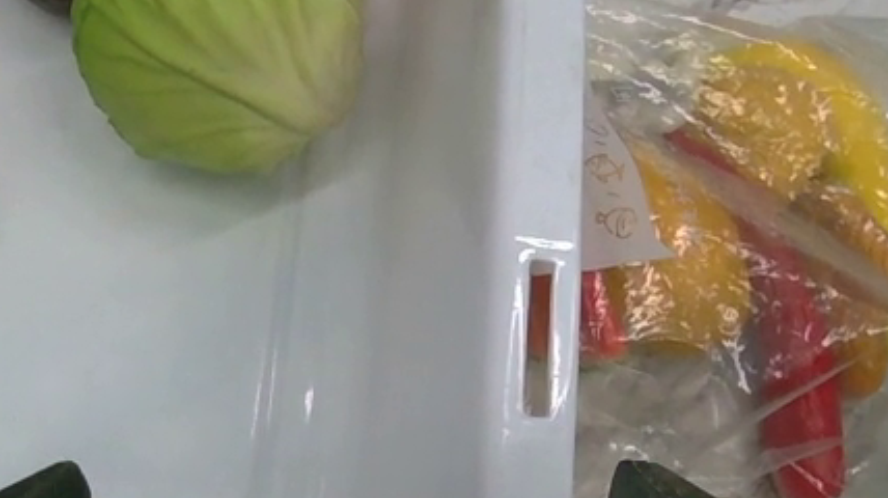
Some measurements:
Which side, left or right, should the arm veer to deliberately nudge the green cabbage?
left
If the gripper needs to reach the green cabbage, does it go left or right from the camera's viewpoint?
left
